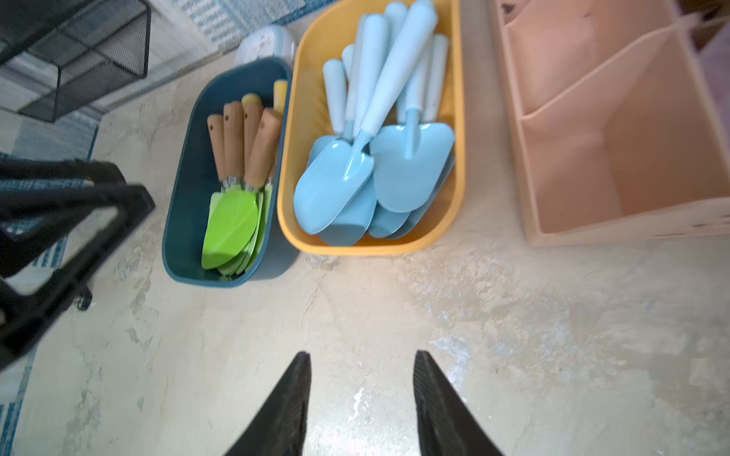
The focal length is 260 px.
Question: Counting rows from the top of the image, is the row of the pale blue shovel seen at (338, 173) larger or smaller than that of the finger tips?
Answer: smaller

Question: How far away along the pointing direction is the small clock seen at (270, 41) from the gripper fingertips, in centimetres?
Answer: about 37.3 centimetres

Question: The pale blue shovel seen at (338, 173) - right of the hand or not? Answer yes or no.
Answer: no

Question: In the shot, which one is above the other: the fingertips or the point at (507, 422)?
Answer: the fingertips

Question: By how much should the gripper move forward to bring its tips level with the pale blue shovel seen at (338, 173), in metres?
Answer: about 0.185 metres

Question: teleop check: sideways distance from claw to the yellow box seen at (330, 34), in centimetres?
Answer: 3.6 centimetres to the left

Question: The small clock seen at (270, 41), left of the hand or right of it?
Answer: left

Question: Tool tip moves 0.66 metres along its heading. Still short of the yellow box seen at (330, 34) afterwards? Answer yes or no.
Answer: no

